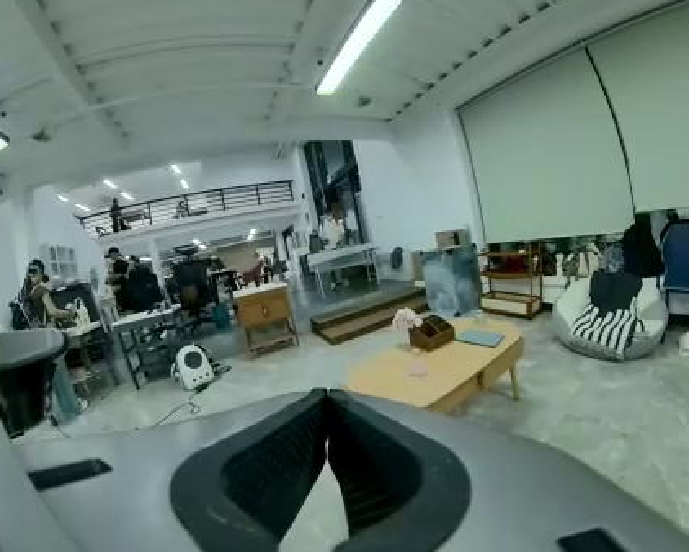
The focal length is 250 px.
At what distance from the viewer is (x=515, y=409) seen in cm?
119.0

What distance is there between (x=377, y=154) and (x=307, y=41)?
112.37 inches

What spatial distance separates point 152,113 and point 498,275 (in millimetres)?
4253

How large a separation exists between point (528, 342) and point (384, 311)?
178.3 cm

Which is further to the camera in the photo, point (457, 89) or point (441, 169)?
point (441, 169)

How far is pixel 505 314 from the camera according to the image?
2493 mm

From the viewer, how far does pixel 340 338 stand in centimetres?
275.3

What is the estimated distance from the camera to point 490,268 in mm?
2873

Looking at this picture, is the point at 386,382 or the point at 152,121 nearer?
the point at 386,382

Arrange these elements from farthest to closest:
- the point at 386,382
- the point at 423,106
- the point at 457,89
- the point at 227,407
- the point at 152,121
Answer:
1. the point at 423,106
2. the point at 457,89
3. the point at 152,121
4. the point at 227,407
5. the point at 386,382

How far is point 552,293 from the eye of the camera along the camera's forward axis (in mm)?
2165

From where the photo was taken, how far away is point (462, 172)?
2.870 meters

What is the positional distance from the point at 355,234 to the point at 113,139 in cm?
506.5

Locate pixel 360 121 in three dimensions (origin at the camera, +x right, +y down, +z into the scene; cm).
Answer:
(26.5, -239.7, 344.2)

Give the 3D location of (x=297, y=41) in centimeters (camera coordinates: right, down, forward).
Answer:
(-36.8, -199.6, 158.0)

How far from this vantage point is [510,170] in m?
2.470

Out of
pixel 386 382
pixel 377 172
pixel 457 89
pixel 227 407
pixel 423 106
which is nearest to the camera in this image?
pixel 386 382

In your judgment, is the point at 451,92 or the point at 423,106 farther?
the point at 423,106

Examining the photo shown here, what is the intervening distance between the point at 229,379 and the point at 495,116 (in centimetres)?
419.8

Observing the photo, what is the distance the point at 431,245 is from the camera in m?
3.665

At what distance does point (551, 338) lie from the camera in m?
1.767

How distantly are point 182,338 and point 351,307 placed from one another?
7.127 ft

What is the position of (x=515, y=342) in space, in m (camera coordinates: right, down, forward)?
(0.866, 0.337, 1.103)
